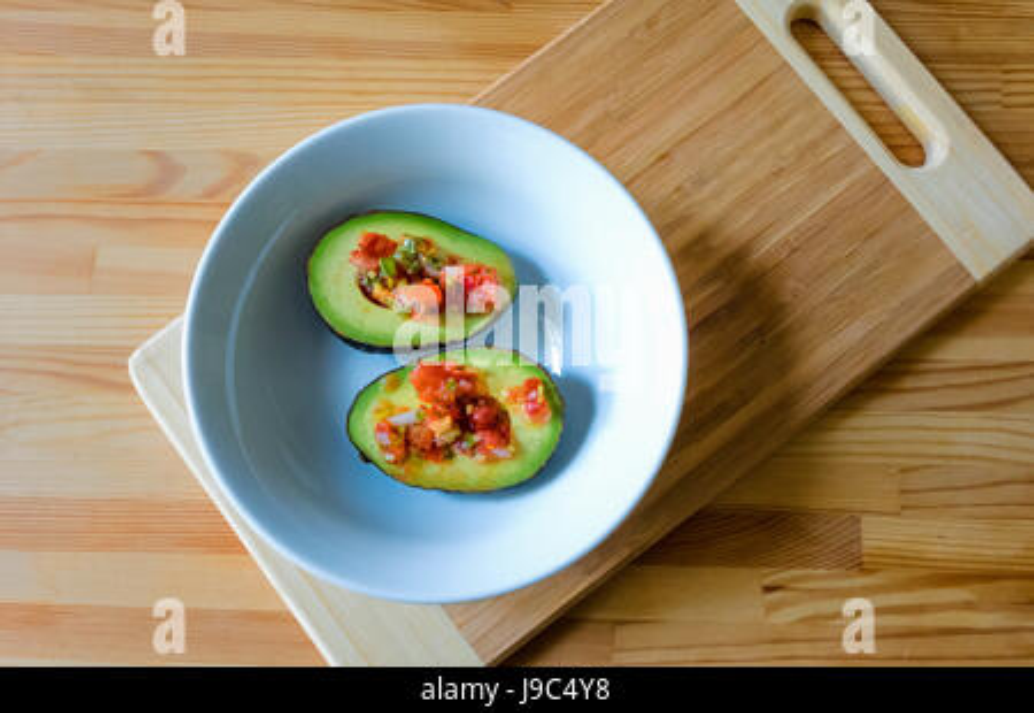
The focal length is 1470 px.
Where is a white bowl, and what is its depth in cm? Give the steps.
Pixel: (318, 373)
Opposite edges: (207, 461), (658, 244)
Size in pixels = √((658 - 207)² + (461 - 244)²) = 500 px
Actual size ≈ 21.9 cm
Distance = focal length × actual size / size in pixels = 1470 × 21.9 / 500 = 64.4 cm
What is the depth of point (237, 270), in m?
0.64
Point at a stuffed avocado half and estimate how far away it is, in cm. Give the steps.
Pixel: (460, 422)
Opposite edges: (348, 428), (561, 415)
Size in pixels = √((561 - 348)² + (428 - 415)²) = 213 px
Actual size ≈ 9.4 cm
Distance = focal length × actual size / size in pixels = 1470 × 9.4 / 213 = 64.9 cm
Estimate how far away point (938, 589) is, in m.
0.70
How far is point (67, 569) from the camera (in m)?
0.70
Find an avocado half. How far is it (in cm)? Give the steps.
Pixel: (463, 465)
Opposite edges: (348, 428), (561, 422)
Size in pixels = √((561 - 348)² + (428 - 422)²) = 213 px
Actual size ≈ 9.4 cm
Distance = focal length × actual size / size in pixels = 1470 × 9.4 / 213 = 64.9 cm
